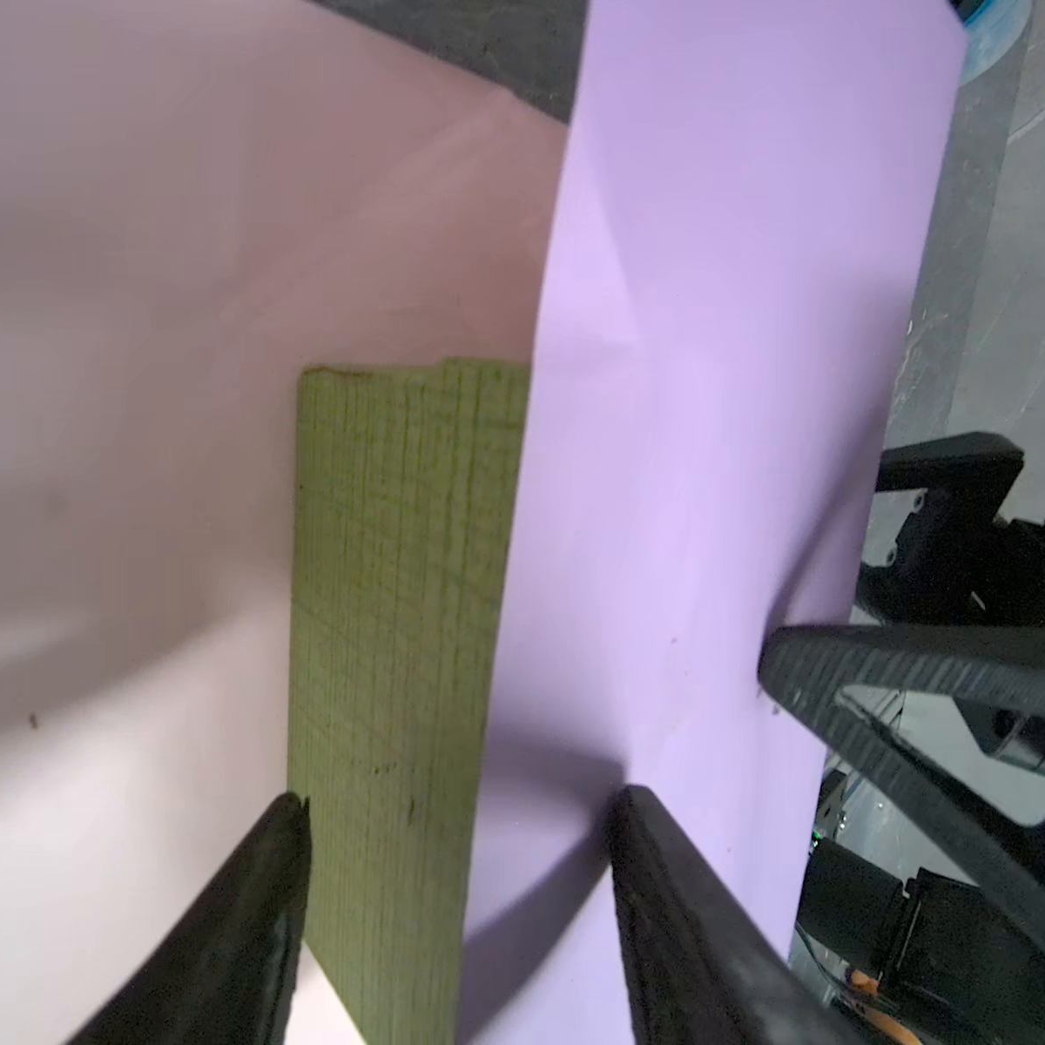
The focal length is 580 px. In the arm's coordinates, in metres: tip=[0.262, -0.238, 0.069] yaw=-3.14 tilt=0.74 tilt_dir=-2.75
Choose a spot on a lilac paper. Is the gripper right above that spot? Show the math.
Lilac paper: at (761, 117)
Spot straight below the gripper: (456, 833)
Offset right in the image ≈ 0.028 m
Offset up in the image ≈ 0.097 m
Image right, in the arm's axes = (cos(yaw), sin(yaw)) = (cos(-3.14), sin(-3.14)) = (-1.000, -0.002)
Image up, in the arm's axes = (-sin(yaw), cos(yaw)) = (0.002, -1.000)
Move = offset right × image right + offset up × image up = 0.028 × (-1.000, -0.002) + 0.097 × (0.002, -1.000) = (-0.028, -0.097) m
New position = tip + move = (0.262, -0.238) + (-0.028, -0.097) = (0.234, -0.335) m
Distance to move = √((-0.028)² + (-0.097)²) = 0.101 m
Lined up (within 0.02 m)? 0.101 ≥ 0.02, so no
